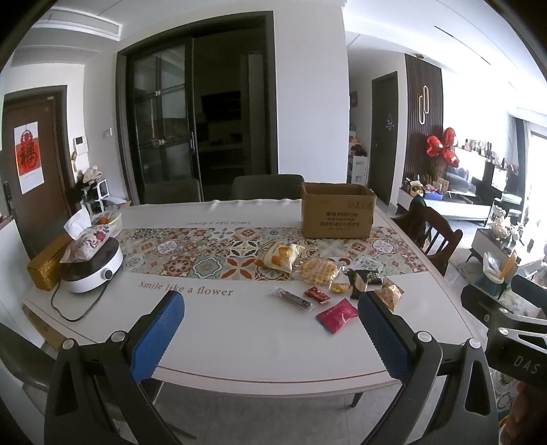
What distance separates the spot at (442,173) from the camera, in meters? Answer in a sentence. The distance from the camera to the spot at (442,173) comes out to 2.11 m.
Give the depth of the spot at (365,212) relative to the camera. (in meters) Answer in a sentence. Along the camera's viewing axis, the spot at (365,212) is 0.62 m out.
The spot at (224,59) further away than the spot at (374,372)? yes
